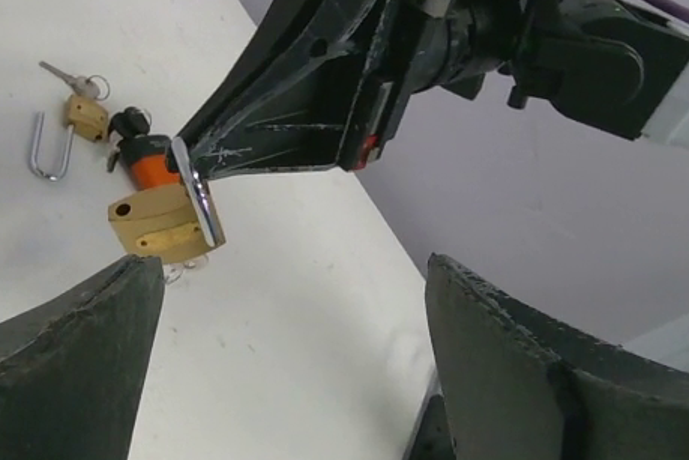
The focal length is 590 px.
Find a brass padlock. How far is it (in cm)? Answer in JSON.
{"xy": [153, 221], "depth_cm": 27.3}
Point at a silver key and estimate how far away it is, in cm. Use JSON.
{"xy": [83, 86], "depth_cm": 43.6}
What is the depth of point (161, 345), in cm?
37.3
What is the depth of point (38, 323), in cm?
9.6
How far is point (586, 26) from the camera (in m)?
0.30
